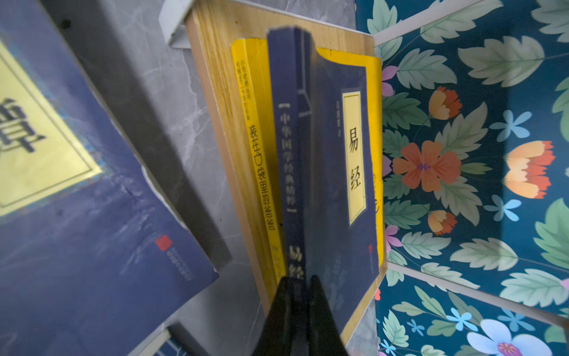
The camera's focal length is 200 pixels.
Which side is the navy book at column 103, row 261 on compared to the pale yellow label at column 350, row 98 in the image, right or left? left
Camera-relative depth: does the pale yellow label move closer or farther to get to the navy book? closer
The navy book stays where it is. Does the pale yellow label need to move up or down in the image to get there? down
